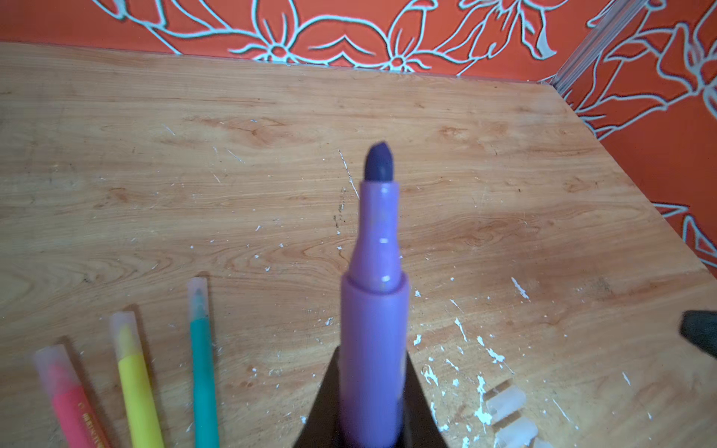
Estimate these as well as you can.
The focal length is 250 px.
depth of the point at (380, 42): 482 millimeters
sensor-to-point at (65, 285) distance: 220 millimeters
the point at (143, 183) vs the point at (211, 44) farther: The point at (211, 44)
